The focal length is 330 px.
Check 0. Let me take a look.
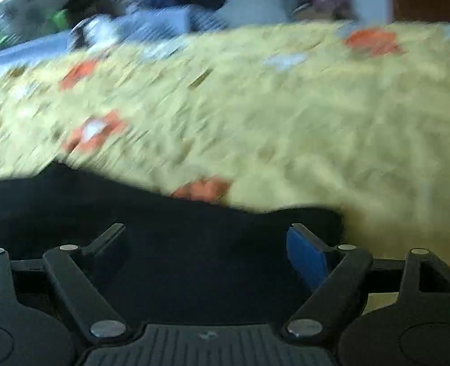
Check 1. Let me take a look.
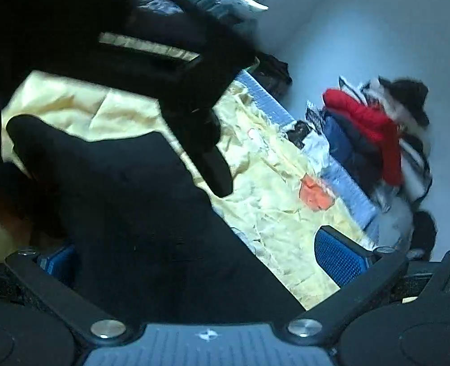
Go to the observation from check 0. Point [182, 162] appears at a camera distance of 30.8cm.
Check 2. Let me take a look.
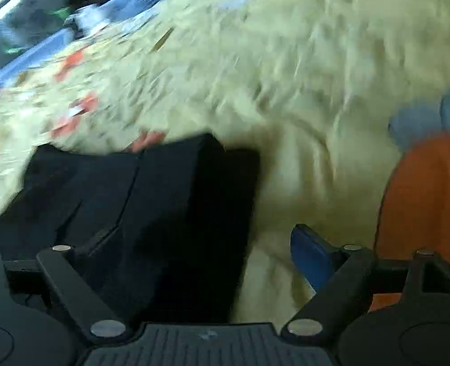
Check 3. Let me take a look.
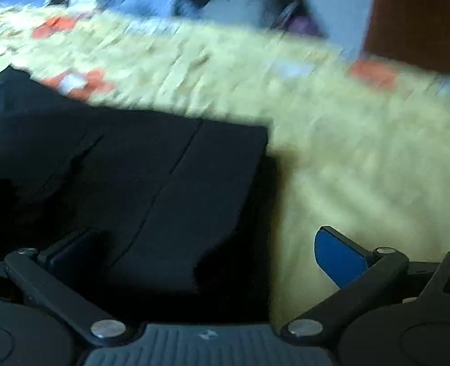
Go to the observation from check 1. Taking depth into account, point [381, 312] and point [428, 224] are 243.1cm apart.
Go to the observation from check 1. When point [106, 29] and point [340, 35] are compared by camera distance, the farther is point [340, 35].
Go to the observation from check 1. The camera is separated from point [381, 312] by 6.1cm.
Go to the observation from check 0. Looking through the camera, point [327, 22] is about 54.6cm away.
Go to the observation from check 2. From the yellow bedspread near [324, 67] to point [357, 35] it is 4.7cm.
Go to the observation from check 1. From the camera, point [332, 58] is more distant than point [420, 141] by 66.9cm.
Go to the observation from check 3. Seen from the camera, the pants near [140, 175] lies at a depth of 16.9cm.
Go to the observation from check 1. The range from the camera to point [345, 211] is 69.4cm.
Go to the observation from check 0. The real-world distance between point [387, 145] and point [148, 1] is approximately 174.5cm.
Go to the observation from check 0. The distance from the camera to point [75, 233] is 23.6cm.
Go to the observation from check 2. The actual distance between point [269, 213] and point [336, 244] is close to 4.2cm.
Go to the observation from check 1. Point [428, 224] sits 202.7cm from the camera.
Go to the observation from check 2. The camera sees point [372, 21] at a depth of 24.1cm.
